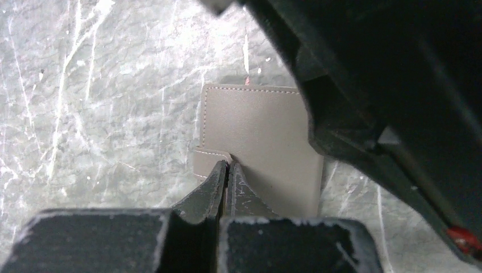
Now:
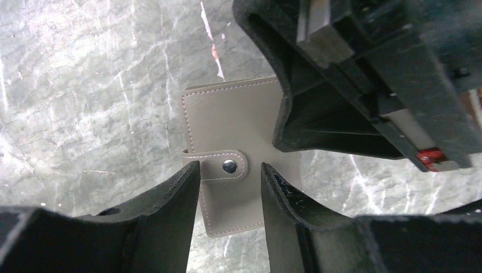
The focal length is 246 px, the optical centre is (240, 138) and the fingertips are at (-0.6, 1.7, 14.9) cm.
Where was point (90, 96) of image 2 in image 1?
[138, 102]
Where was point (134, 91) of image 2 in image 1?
[170, 105]
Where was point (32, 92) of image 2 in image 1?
[103, 90]
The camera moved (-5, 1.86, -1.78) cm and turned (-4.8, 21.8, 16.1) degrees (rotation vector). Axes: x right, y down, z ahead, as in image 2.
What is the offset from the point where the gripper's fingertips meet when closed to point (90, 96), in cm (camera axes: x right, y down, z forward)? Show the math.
In image 1: (138, 102)
Lens distortion: small
Corrected for the turn = (138, 102) rotated by (4.8, -21.8, -16.1) degrees = (-14, 122)
Parallax in x = -14 − 90 = -104 px
Pixels from centre = -14 − 240 = -254 px
Depth = (focal length × move right − pixels from centre × move ahead) ÷ parallax = (246 × (-5) − (-254) × (-1.78)) ÷ (-104) = (-1230 − 452.12) ÷ (-104) = -1682.12 ÷ (-104) = 16.2 cm
Right of the camera = (x − centre x) × depth ÷ focal length = (90 − 240) × 16.2 ÷ 246 = -9.9 cm
Down from the camera = (y − centre y) × depth ÷ focal length = (96 − 138) × 16.2 ÷ 246 = -2.8 cm
From the fingertips = (right, down, depth) − fingertips = (-9.9, -2.8, 16.2) − (-0.6, 1.7, 14.9) = (-9.3, -4.5, 1.3) cm
Between the fingers? no
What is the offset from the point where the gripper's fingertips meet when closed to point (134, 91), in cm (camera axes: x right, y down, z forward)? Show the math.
In image 1: (170, 105)
Lens distortion: small
Corrected for the turn = (170, 105) rotated by (4.8, -21.8, -16.1) degrees = (37, 115)
Parallax in x = 37 − 134 = -97 px
Pixels from centre = 37 − 240 = -203 px
Depth = (focal length × move right − pixels from centre × move ahead) ÷ parallax = (246 × (-5) − (-203) × (-1.78)) ÷ (-97) = (-1230 − 361.34) ÷ (-97) = -1591.34 ÷ (-97) = 16.4 cm
Right of the camera = (x − centre x) × depth ÷ focal length = (134 − 240) × 16.4 ÷ 246 = -7.1 cm
Down from the camera = (y − centre y) × depth ÷ focal length = (91 − 138) × 16.4 ÷ 246 = -3.1 cm
From the fingertips = (right, down, depth) − fingertips = (-7.1, -3.1, 16.4) − (-0.6, 1.7, 14.9) = (-6.5, -4.8, 1.5) cm
Between the fingers? no
